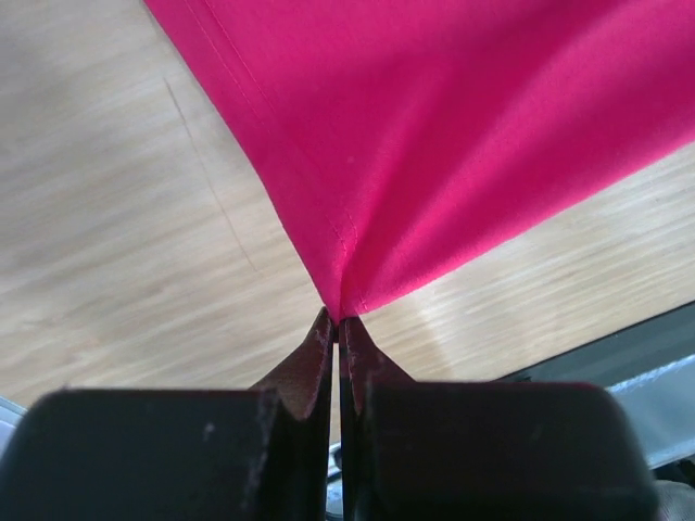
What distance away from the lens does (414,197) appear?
0.682 ft

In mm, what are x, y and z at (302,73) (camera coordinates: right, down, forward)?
(-18, -74, 165)

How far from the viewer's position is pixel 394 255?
0.221m

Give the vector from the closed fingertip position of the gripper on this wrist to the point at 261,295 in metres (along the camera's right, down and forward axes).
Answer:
(-0.046, 0.000, 0.093)

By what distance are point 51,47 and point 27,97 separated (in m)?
0.021

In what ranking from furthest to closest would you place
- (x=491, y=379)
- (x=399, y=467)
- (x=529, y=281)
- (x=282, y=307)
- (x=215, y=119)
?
(x=491, y=379), (x=529, y=281), (x=282, y=307), (x=215, y=119), (x=399, y=467)

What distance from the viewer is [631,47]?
7.46 inches

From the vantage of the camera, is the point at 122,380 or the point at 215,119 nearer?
the point at 215,119

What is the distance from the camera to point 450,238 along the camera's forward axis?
0.744ft

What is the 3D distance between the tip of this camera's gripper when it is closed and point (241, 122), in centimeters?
8.8

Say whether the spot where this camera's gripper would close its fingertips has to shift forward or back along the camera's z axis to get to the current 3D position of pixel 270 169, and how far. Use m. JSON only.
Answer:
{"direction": "forward", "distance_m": 0.039}

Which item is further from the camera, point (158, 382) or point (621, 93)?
point (158, 382)

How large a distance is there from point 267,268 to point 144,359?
99 mm

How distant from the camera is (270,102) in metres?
0.170

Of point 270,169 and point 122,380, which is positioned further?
point 122,380

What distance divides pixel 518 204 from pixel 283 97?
134 millimetres

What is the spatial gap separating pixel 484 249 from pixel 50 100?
210 mm

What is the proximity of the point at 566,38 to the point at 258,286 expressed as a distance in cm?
18.8

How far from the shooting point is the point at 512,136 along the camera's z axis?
0.202 m

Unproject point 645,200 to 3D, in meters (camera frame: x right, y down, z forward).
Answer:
(0.190, -0.040, 0.271)

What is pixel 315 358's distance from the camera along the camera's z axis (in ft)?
0.318

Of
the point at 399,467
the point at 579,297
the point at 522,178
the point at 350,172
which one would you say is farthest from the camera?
the point at 579,297

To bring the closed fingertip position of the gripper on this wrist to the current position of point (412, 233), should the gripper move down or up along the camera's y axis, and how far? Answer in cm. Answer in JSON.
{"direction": "up", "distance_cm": 3.3}

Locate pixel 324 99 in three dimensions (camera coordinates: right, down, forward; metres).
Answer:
(-0.010, -0.067, 0.174)

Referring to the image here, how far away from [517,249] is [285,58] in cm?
18.6

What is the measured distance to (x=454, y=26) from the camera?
0.546 feet

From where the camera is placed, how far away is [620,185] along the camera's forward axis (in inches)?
10.03
